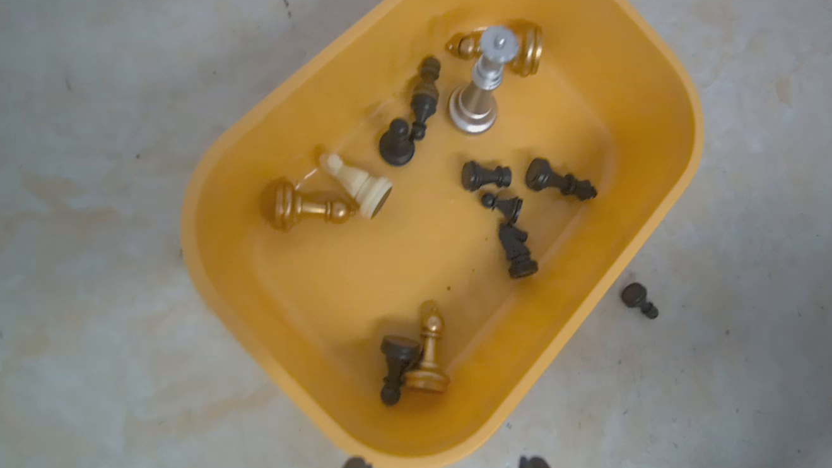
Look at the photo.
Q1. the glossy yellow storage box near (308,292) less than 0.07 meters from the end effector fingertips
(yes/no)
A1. no

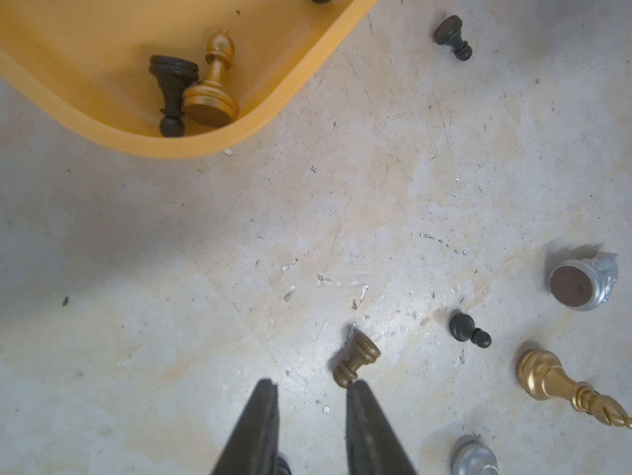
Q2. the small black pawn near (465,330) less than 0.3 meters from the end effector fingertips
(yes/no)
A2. yes

